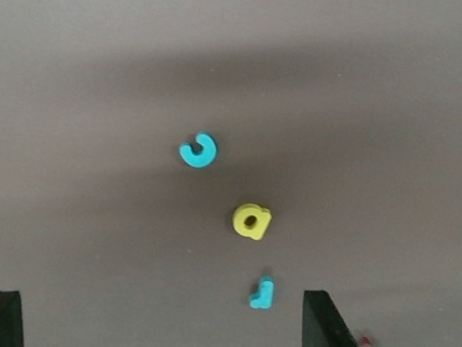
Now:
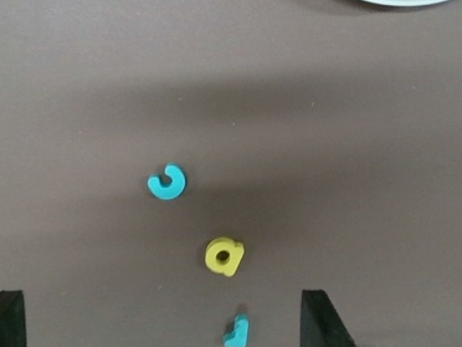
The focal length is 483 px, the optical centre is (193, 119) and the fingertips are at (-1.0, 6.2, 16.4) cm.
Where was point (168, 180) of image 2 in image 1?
[199, 148]
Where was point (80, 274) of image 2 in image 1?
[113, 239]
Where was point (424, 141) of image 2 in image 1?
[444, 111]
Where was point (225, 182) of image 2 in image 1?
[254, 150]
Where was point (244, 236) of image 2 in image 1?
[270, 202]
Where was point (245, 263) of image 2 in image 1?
[271, 227]
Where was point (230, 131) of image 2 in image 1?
[259, 100]
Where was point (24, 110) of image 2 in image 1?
[60, 81]
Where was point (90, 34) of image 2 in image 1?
[124, 6]
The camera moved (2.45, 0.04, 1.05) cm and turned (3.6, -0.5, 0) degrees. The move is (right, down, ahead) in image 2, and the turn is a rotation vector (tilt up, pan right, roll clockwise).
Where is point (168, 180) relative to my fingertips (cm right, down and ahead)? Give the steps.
In image 1: (199, 148)
Lens distortion: small
Corrected for the turn = (199, 148) rotated by (-3.6, 0.5, 0) degrees = (203, 179)
Parallax in x = 203 − 168 = 35 px
Pixels from centre = 203 − 193 = 10 px
Depth = (focal length × move right − pixels from centre × move ahead) ÷ parallax = (483 × 2.45 − 10 × 1.05) ÷ 35 = (1183.35 − 10.5) ÷ 35 = 1172.85 ÷ 35 = 33.5 cm
Right of the camera = (x − centre x) × depth ÷ focal length = (168 − 193) × 33.5 ÷ 483 = -1.7 cm
Down from the camera = (y − centre y) × depth ÷ focal length = (180 − 119) × 33.5 ÷ 483 = 4.2 cm
From the fingertips = (right, down, depth) − fingertips = (-1.7, 4.2, 33.5) − (-1.0, 6.2, 16.4) = (-0.7, -2.0, 17.1) cm
Between the fingers? no
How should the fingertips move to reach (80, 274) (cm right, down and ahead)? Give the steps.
In image 1: (113, 239)
Lens distortion: small
Corrected for the turn = (113, 239) rotated by (-3.6, 0.5, 0) degrees = (116, 272)
Parallax in x = 116 − 80 = 36 px
Pixels from centre = 116 − 193 = -77 px
Depth = (focal length × move right − pixels from centre × move ahead) ÷ parallax = (483 × 2.45 − (-77) × 1.05) ÷ 36 = (1183.35 − (-80.85)) ÷ 36 = 1264.2 ÷ 36 = 35.1 cm
Right of the camera = (x − centre x) × depth ÷ focal length = (80 − 193) × 35.1 ÷ 483 = -8.2 cm
Down from the camera = (y − centre y) × depth ÷ focal length = (274 − 119) × 35.1 ÷ 483 = 11.3 cm
From the fingertips = (right, down, depth) − fingertips = (-8.2, 11.3, 35.1) − (-1.0, 6.2, 16.4) = (-7.2, 5.1, 18.7) cm
Between the fingers? no
